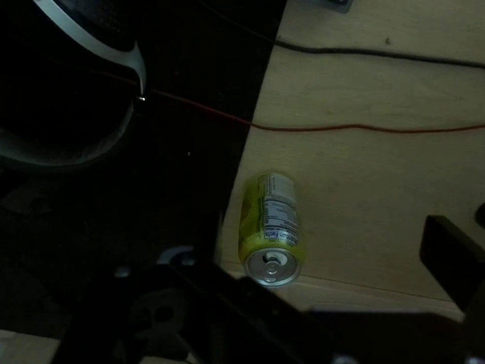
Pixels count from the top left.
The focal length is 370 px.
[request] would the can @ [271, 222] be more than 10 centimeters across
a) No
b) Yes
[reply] a) No
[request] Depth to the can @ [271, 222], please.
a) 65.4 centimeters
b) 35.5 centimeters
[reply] b) 35.5 centimeters
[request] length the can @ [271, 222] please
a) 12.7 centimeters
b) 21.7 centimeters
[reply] a) 12.7 centimeters
